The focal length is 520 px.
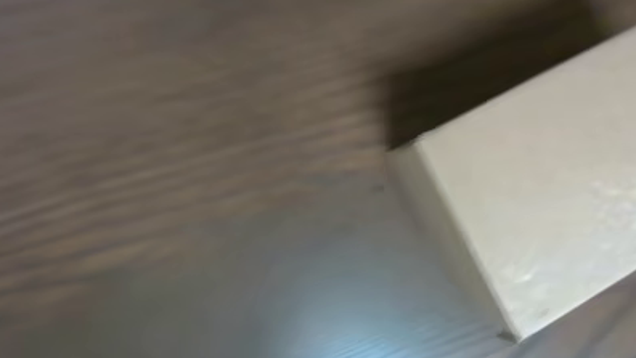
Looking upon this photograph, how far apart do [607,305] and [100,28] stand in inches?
17.68

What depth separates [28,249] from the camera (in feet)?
1.286

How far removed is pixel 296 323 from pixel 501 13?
11.60 inches

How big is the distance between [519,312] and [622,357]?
18.8 cm

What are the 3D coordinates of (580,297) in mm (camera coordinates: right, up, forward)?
(160, -72, 296)

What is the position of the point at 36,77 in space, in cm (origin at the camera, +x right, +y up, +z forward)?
(-19.6, 7.0, 39.9)

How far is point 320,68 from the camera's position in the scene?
40.6 centimetres

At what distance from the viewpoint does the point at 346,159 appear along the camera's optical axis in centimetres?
40.3

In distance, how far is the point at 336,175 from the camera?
1.318 feet

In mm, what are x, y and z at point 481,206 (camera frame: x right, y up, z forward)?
(96, -16, 299)

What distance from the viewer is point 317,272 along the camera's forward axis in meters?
0.397

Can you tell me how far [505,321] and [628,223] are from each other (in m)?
0.102

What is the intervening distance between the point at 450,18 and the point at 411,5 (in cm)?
3.2

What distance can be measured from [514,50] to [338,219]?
19.8cm

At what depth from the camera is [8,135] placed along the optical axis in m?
0.396

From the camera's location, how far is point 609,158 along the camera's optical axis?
0.306m

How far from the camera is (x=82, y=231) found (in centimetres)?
39.4

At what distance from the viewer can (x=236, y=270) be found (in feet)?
1.297
